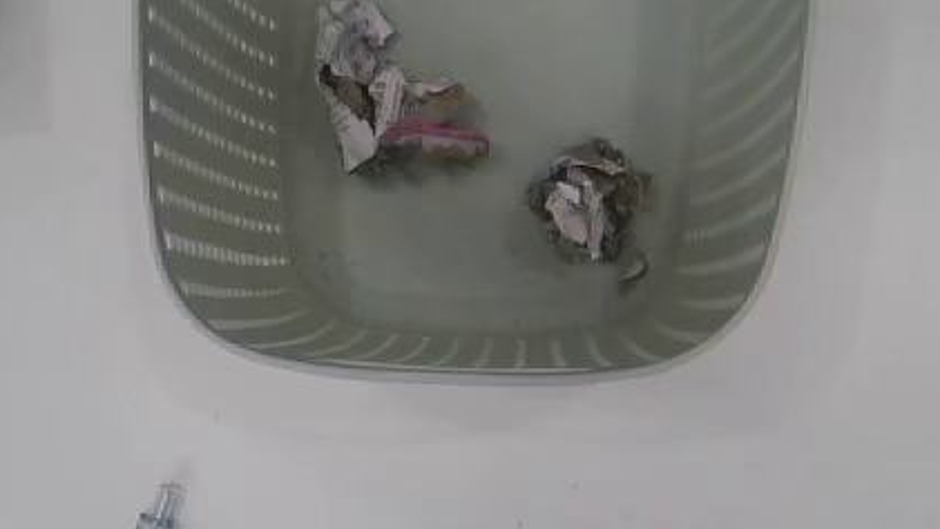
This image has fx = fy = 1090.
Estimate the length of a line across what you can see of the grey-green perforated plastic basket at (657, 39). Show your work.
Physical size ≈ 15.3 cm
Edge pixels: (146, 151), (789, 151)
Size in the image = 789 - 146 = 643 px
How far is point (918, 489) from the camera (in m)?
0.326
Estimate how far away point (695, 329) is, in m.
0.268
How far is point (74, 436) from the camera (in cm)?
36.8
